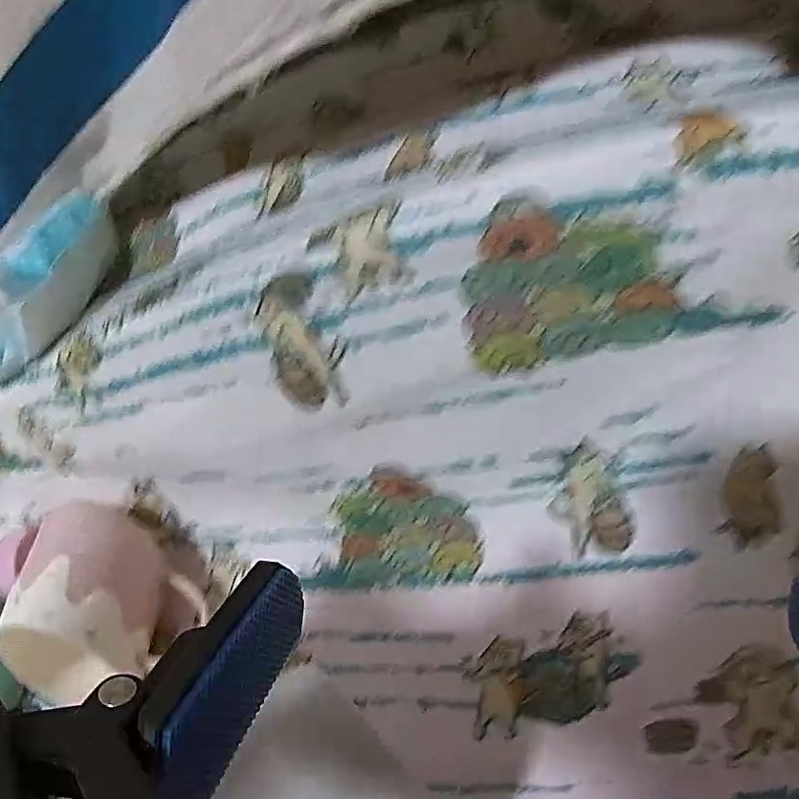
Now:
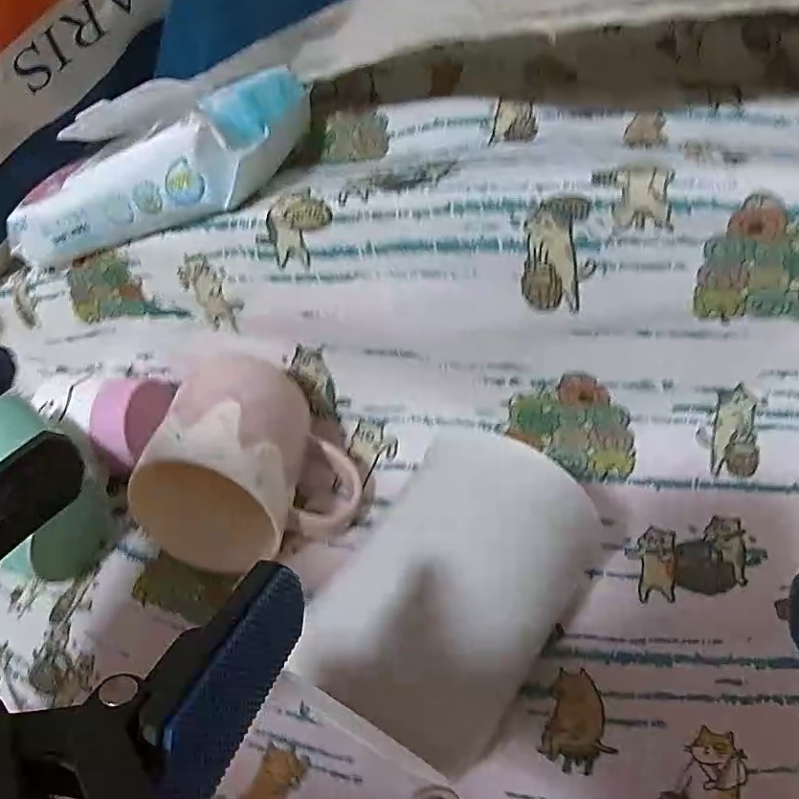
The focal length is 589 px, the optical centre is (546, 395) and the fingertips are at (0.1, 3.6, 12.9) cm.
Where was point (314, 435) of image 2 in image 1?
[167, 569]
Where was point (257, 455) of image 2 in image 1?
[88, 608]
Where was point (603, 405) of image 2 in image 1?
[427, 495]
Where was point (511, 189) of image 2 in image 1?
[232, 282]
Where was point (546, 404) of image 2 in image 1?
[371, 502]
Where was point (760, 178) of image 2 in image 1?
[517, 176]
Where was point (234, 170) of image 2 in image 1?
[21, 323]
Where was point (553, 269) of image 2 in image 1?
[302, 360]
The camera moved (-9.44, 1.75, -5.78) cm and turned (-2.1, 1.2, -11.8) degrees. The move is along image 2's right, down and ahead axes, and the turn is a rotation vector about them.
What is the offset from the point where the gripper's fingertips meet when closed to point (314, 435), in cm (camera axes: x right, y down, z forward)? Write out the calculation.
Match in image 1: (167, 569)
Lens distortion: too large to triangulate
Estimated depth ≈ 31.5 cm
Right of the camera ≈ -13.2 cm
Down from the camera ≈ 2.3 cm
From the fingertips = (right, down, depth) - fingertips = (-13.2, 2.3, 31.5) - (0.1, 3.6, 12.9) = (-13.3, -1.3, 18.6) cm
Between the fingers? no
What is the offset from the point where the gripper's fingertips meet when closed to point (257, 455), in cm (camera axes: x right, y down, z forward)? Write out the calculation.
Match in image 1: (88, 608)
Lens distortion: too large to triangulate
Estimated depth ≈ 25.0 cm
Right of the camera ≈ -13.5 cm
Down from the camera ≈ 2.8 cm
From the fingertips = (right, down, depth) - fingertips = (-13.5, 2.8, 25.0) - (0.1, 3.6, 12.9) = (-13.6, -0.8, 12.1) cm
Between the fingers? no
